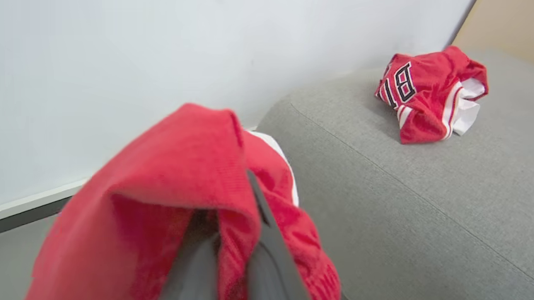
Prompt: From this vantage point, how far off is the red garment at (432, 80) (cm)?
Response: 45.3 cm

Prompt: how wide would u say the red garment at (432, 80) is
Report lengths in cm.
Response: 15.7 cm

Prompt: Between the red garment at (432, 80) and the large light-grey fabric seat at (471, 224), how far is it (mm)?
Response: 213 mm

